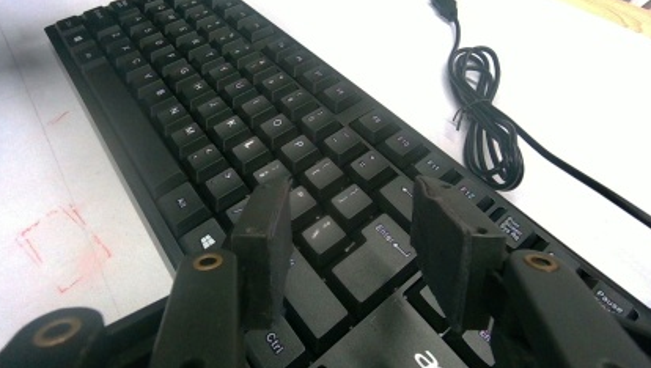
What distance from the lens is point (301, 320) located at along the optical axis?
0.119 meters

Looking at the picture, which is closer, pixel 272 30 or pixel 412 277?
pixel 412 277

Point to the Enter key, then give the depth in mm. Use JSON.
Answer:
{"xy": [375, 257], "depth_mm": 130}

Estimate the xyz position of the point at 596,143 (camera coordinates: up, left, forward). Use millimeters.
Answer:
(23, -155, 196)

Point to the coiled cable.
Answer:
[486,131]

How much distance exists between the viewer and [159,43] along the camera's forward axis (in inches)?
8.54

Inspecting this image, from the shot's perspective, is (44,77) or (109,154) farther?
(44,77)

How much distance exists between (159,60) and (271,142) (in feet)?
0.329

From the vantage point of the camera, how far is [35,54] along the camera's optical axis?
24.3 cm

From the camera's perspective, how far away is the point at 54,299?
141 millimetres

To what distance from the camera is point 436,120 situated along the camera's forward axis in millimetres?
206

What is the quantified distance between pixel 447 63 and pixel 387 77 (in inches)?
1.84

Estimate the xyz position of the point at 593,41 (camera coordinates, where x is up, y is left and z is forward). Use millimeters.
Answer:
(108, -203, 260)

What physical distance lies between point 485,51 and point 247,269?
0.226 m

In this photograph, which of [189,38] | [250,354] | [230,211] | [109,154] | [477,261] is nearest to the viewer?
[477,261]

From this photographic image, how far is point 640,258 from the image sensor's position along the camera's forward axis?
0.153 m

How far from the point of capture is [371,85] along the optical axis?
0.224 m

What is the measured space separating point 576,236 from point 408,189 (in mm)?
85

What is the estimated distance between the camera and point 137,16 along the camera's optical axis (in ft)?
0.778
